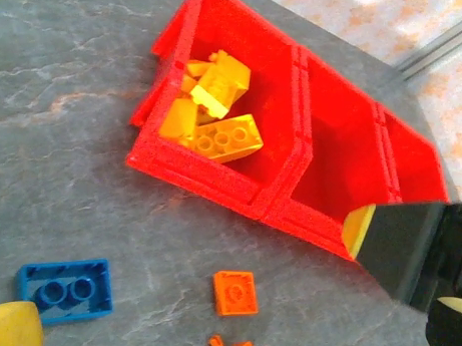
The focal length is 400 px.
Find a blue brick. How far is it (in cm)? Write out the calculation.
Position in the image: (69, 291)
Endpoints: (18, 296), (109, 287)
Size in pixels = √((109 − 18)² + (296 − 287)²) = 91 px
Actual size ≈ 4.9 cm
Depth = focal length × actual size ÷ size in pixels = 400 × 4.9 ÷ 91 = 21.5 cm
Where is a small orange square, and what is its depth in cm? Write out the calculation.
Position in the image: (235, 289)
Endpoints: (234, 271), (236, 314)
Size in pixels = √((236 − 234)² + (314 − 271)²) = 43 px
Actual size ≈ 3.2 cm
Depth = focal length × actual size ÷ size in pixels = 400 × 3.2 ÷ 43 = 29.8 cm
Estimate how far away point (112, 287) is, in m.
0.258
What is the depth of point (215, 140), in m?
0.339
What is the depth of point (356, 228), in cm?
24.4
